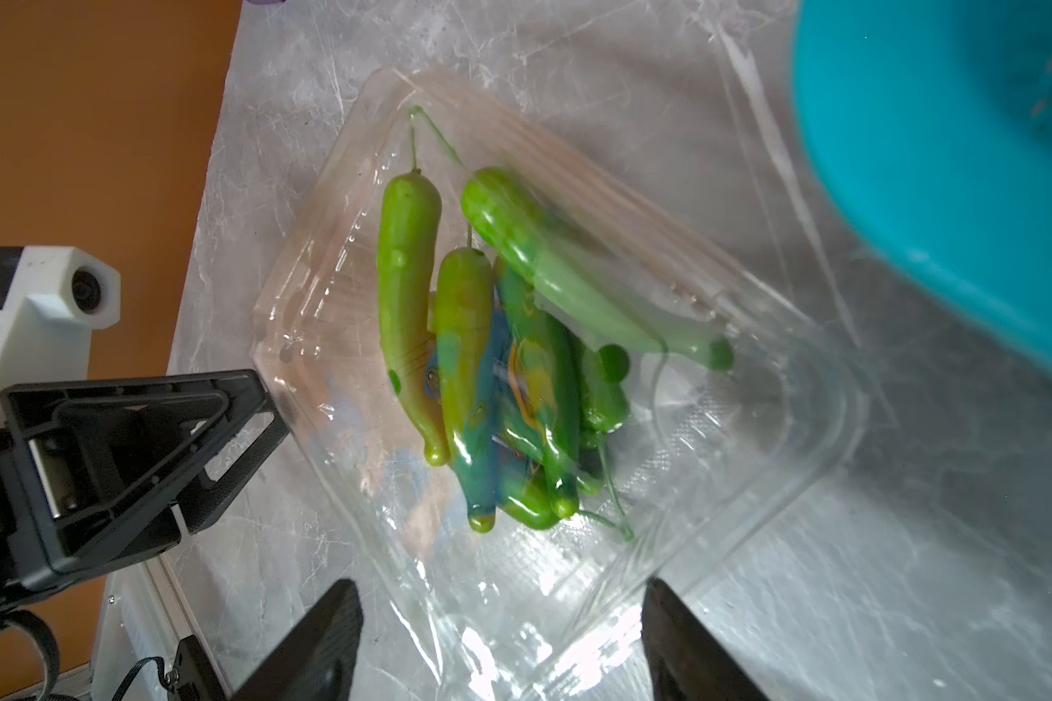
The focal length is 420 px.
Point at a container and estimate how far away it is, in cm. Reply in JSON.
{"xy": [516, 603], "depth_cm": 18.9}
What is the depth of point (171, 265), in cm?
41.7
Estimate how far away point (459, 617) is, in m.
0.208
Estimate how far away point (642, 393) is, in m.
0.160
